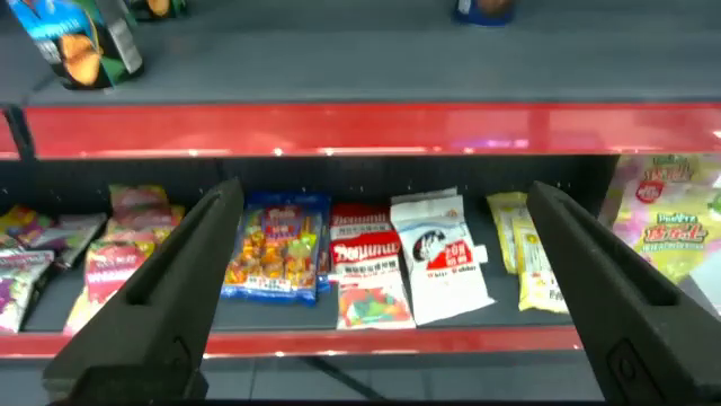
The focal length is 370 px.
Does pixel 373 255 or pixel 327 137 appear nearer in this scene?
pixel 327 137

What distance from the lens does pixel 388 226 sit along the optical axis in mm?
682

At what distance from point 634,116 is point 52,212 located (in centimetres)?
99.6

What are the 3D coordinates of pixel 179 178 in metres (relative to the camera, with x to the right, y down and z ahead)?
(-0.355, -0.063, 0.730)

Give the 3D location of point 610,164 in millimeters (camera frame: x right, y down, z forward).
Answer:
(480, -89, 702)

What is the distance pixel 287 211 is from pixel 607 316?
0.66 metres

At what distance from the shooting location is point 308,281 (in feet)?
2.02

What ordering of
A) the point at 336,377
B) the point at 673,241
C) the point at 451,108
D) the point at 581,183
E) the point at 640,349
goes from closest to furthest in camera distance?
the point at 640,349 < the point at 451,108 < the point at 673,241 < the point at 581,183 < the point at 336,377

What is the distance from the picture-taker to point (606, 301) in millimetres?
85

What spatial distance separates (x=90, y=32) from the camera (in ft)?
0.91

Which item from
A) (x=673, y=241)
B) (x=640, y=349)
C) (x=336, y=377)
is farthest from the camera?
(x=336, y=377)

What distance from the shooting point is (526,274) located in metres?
0.63

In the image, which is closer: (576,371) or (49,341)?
(49,341)

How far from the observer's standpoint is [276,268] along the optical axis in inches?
24.79

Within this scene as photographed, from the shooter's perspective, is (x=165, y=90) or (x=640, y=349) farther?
(x=165, y=90)

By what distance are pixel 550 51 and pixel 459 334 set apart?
43.5 centimetres

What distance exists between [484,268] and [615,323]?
24.24 inches

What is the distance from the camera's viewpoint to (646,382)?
0.237 feet

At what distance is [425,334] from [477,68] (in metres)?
0.43

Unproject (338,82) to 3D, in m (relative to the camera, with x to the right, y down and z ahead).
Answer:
(-0.017, -0.107, 0.310)

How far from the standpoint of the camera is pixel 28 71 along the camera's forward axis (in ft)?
1.09

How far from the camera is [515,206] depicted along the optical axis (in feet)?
2.43

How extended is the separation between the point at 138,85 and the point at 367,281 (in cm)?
42.6
